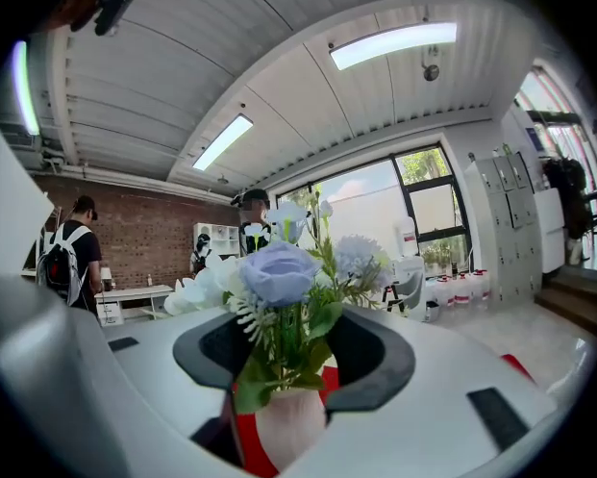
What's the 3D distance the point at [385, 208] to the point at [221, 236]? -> roughly 11.0 feet
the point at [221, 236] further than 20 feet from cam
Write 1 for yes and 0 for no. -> 0
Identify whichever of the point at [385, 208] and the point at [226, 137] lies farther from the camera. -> I'd go with the point at [385, 208].
